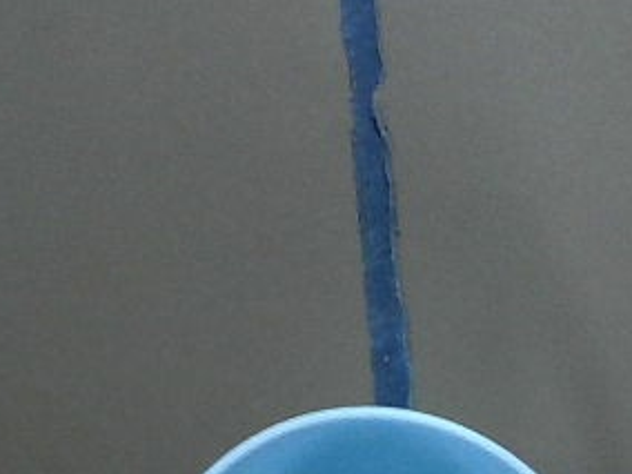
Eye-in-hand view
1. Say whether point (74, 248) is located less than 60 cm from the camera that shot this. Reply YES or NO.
YES
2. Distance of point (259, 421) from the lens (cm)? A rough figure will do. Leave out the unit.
25
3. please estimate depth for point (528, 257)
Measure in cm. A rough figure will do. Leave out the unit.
25
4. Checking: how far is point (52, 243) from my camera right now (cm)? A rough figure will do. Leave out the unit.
26
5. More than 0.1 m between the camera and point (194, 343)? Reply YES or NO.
YES
